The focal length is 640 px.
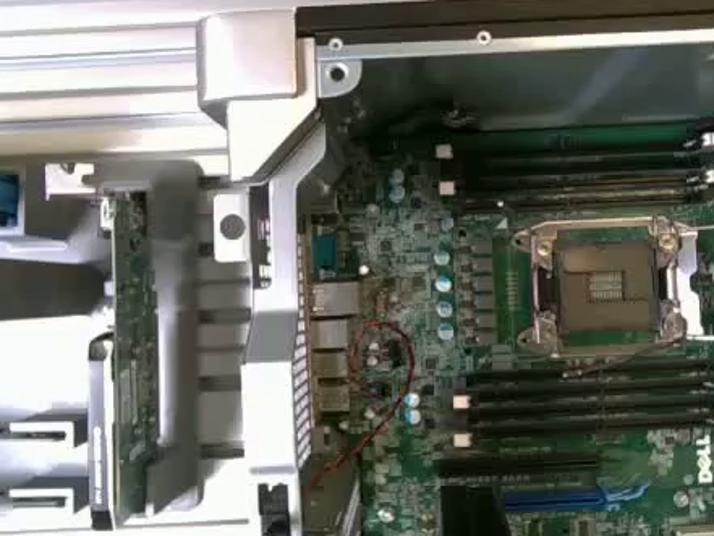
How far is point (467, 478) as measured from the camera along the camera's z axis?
354 mm

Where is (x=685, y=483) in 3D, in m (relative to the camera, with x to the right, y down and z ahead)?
(0.185, 0.122, 0.344)

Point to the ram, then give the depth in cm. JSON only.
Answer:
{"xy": [133, 350], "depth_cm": 33.0}

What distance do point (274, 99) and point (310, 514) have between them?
17.0cm

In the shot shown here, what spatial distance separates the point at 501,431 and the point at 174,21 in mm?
317

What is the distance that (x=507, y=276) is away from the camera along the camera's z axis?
1.175 ft

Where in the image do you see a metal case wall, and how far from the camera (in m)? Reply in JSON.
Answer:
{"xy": [277, 268], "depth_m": 0.231}

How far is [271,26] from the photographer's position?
218 millimetres

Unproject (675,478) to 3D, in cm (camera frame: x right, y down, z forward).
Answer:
(18.0, 11.9, 34.5)

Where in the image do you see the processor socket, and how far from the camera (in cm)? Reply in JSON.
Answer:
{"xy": [604, 289], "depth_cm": 35.1}

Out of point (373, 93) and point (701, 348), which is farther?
point (701, 348)

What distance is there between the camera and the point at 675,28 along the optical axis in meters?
0.207

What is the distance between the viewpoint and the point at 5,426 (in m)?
0.390

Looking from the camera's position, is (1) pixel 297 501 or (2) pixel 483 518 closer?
(2) pixel 483 518

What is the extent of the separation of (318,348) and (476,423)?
0.323 feet

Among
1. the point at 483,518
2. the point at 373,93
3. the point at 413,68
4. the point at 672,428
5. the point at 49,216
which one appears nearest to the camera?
the point at 483,518

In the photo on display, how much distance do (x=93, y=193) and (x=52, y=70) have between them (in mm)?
180

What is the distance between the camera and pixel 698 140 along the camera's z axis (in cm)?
33.8

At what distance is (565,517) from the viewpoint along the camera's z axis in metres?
0.350

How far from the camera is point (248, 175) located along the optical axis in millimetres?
222
